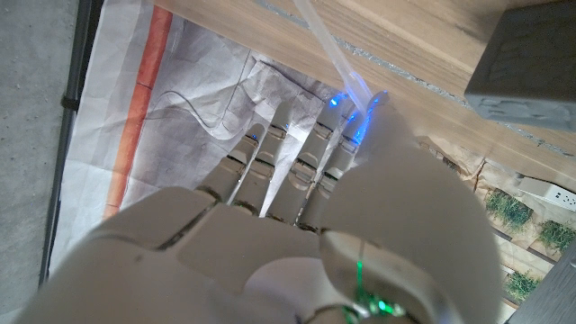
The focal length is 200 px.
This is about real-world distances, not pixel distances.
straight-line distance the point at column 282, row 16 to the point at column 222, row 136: 33.3 cm
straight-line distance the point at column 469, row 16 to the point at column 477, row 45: 3.9 cm
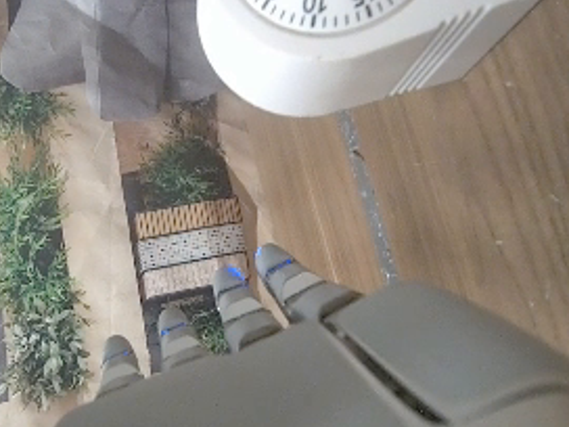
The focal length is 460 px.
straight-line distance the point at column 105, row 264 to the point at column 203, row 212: 12.3 cm
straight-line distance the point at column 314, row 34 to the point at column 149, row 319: 40.9 cm
